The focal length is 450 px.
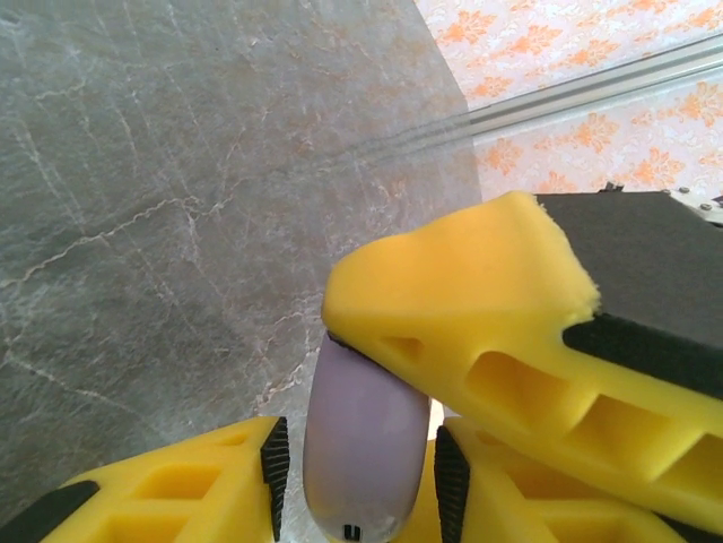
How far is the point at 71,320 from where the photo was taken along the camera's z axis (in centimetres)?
8.9

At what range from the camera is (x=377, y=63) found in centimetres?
28.9

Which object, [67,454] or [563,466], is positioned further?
[67,454]

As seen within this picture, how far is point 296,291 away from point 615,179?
582mm

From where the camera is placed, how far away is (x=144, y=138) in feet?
0.366

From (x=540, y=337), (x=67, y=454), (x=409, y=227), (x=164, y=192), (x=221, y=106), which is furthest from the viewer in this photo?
(x=409, y=227)

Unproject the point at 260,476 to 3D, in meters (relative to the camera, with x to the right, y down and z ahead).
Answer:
(-0.016, 0.034, 0.073)

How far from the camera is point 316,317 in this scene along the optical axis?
0.173 m

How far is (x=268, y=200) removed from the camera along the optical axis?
156 millimetres

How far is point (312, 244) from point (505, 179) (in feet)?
1.797

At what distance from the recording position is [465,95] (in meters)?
0.609

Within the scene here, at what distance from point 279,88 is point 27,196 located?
0.364ft

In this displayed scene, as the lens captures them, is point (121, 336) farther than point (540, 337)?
Yes

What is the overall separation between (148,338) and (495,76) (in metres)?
0.583

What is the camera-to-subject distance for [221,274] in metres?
0.130

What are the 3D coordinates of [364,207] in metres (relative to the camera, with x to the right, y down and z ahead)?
(0.004, -0.034, 0.233)

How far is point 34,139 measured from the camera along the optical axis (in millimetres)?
87

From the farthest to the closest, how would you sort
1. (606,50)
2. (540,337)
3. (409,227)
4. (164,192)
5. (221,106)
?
(606,50), (409,227), (221,106), (164,192), (540,337)

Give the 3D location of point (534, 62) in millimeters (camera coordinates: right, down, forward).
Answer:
(223, -261, 550)

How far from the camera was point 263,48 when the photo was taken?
168mm

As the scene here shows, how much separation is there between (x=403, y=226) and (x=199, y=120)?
0.175 metres

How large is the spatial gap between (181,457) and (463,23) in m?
0.507

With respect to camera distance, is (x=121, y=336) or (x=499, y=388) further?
(x=121, y=336)
